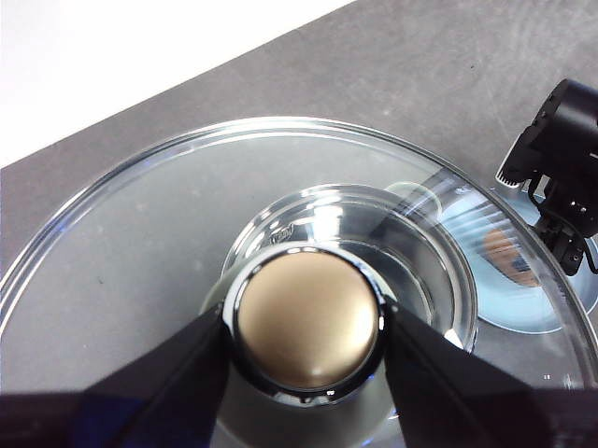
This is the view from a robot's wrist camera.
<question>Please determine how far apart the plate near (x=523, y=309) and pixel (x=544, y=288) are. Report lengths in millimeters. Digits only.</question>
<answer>382</answer>
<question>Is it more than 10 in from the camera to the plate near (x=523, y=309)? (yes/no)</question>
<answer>Yes</answer>
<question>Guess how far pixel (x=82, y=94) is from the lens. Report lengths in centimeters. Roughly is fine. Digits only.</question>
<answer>68</answer>
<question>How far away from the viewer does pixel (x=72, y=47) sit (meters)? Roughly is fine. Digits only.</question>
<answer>0.62</answer>
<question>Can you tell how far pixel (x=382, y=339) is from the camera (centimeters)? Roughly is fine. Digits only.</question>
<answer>12</answer>
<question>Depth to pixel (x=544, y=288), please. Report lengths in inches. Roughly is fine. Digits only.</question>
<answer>7</answer>
